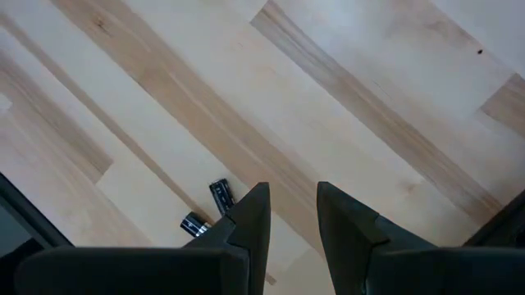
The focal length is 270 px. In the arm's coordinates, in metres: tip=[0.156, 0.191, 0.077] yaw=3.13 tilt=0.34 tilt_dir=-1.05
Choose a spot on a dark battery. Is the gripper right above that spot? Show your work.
Dark battery: at (219, 188)
Where the gripper would land: (301, 168)
Gap right in the picture ~ -0.059 m
Gap up in the picture ~ -0.015 m
Picture right, in the arm's axes = (cos(yaw), sin(yaw)) = (cos(3.13), sin(3.13)) = (-1.000, 0.012)
Picture up, in the arm's axes = (-sin(yaw), cos(yaw)) = (-0.012, -1.000)
Move = gap right * picture right + gap up * picture up = -0.059 * (-1.000, 0.012) + (-0.015) * (-0.012, -1.000) = (0.059, 0.014) m
New position = tip + move = (0.156, 0.191) + (0.059, 0.014) = (0.215, 0.205) m
Length of the move = sqrt(0.059**2 + 0.014**2) = 0.061 m
Lined up (within 0.02 m)? 0.061 >= 0.02, so no
